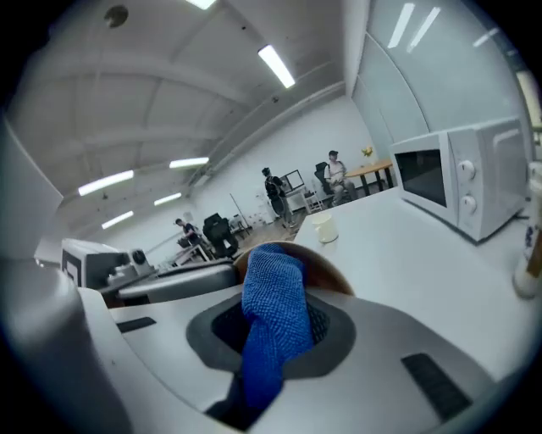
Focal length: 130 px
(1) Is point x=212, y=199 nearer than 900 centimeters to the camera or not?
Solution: Yes.
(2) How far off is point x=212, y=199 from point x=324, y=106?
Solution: 531 centimeters.
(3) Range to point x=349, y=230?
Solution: 48 centimeters.
